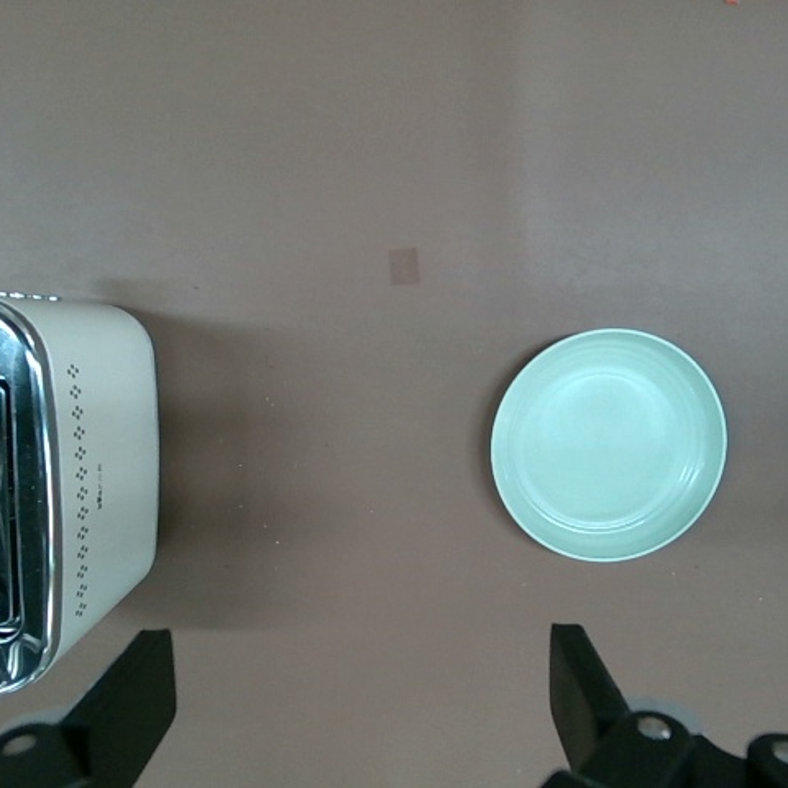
For a straight-on approach to the toaster located at (18,439), shift the end effector 21.5cm left and 2.2cm up.
To bring the jaws onto the plate located at (609,422) vertically in the wrist view, the gripper should travel 1.0cm up.
Along the tool axis, the plate located at (609,422) sits beyond the tool tip by 38.5cm.
To reach the plate located at (609,422), the hand has to go right.
